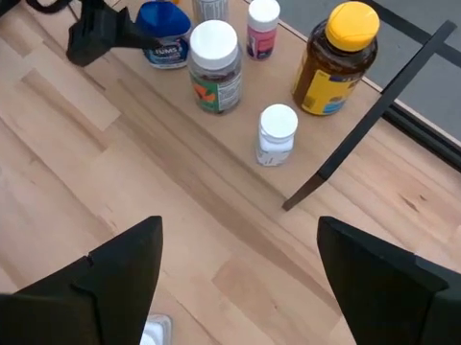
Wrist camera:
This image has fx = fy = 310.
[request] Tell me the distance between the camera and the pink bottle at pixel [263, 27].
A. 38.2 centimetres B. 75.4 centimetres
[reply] A
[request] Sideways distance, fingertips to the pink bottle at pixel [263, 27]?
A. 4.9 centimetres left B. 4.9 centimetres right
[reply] B
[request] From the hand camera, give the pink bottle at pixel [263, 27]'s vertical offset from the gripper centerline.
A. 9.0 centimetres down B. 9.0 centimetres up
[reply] B
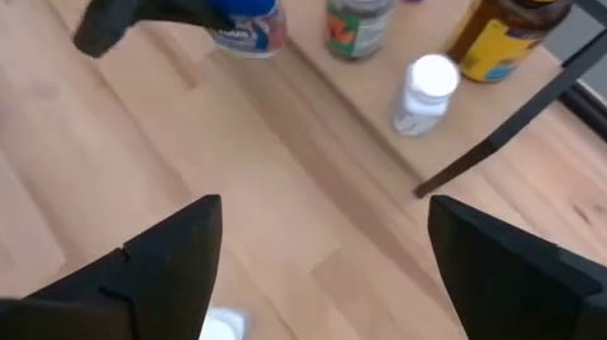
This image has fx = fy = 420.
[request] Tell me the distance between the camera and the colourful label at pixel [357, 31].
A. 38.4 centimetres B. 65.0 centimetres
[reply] A
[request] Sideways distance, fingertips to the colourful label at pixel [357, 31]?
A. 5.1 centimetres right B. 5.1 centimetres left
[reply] A
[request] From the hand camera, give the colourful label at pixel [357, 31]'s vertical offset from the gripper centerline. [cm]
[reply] 1.3 centimetres up
